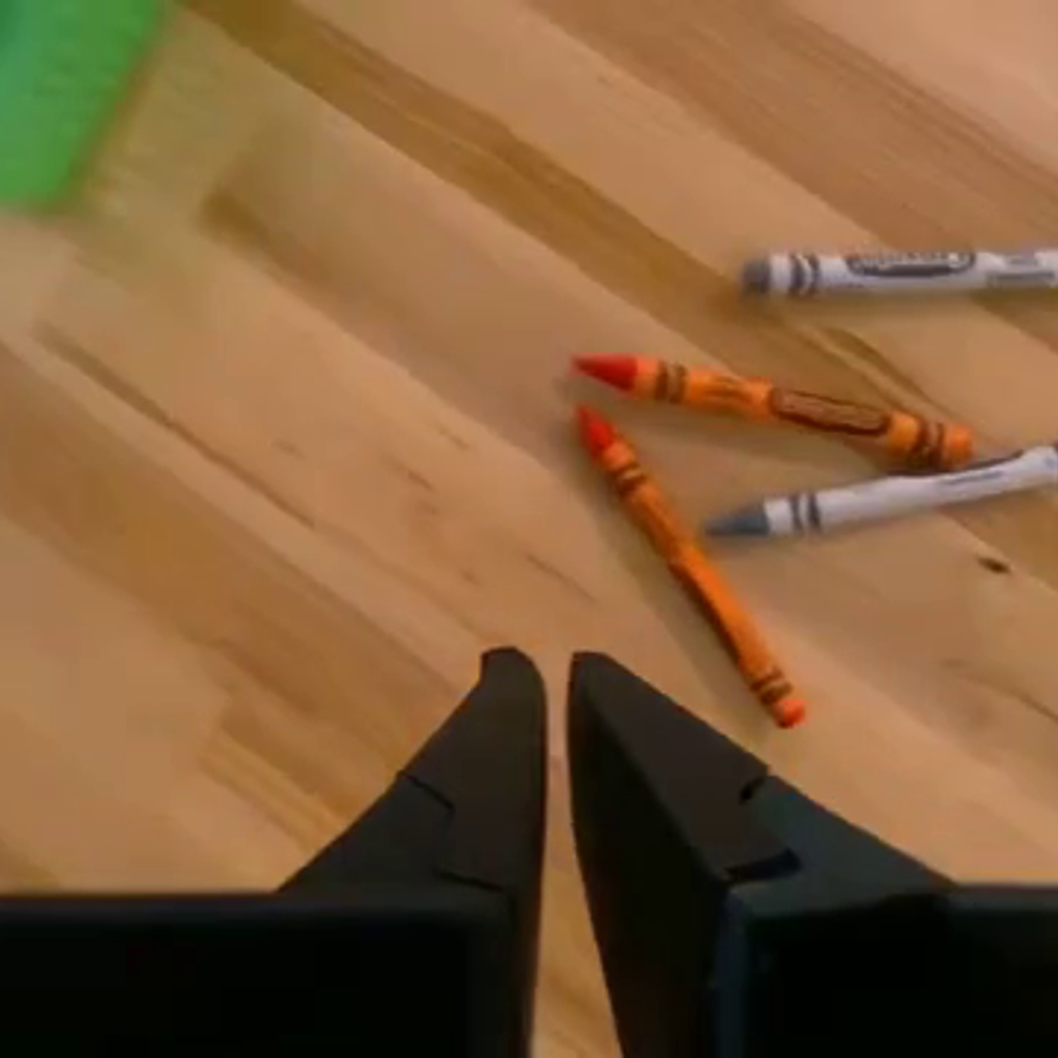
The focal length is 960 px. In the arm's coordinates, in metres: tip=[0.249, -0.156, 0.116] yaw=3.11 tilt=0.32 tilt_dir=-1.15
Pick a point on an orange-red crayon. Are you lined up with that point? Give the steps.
Orange-red crayon: pixel (615, 456)
Where the gripper would land: (591, 565)
Gap right in the picture ≈ 0.005 m
Gap up in the picture ≈ 0.026 m
Picture right, in the arm's axes = (cos(yaw), sin(yaw)) = (cos(3.11), sin(3.11)) = (-1.000, 0.032)
Picture up, in the arm's axes = (-sin(yaw), cos(yaw)) = (-0.032, -1.000)
Move = gap right * picture right + gap up * picture up = 0.005 * (-1.000, 0.032) + 0.026 * (-0.032, -1.000) = (-0.006, -0.026) m
New position = tip + move = (0.249, -0.156) + (-0.006, -0.026) = (0.243, -0.182) m
Length of the move = sqrt((-0.006)^2 + (-0.026)^2) = 0.027 m
Lined up (within 0.02 m)? 0.027 >= 0.02, so no
